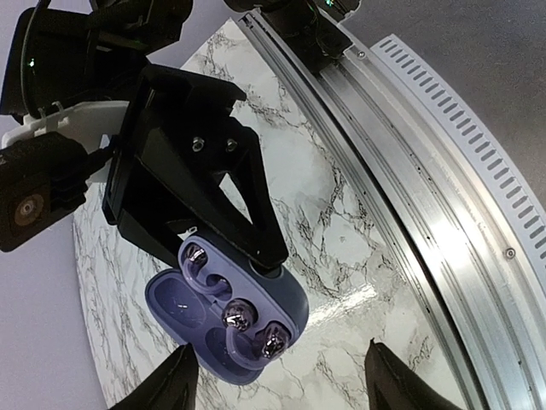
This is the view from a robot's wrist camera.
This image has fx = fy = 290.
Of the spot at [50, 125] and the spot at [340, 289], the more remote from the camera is the spot at [340, 289].
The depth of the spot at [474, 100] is twenty-three centimetres.
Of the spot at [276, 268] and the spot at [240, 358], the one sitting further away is the spot at [276, 268].
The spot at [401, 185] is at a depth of twenty-six centimetres.
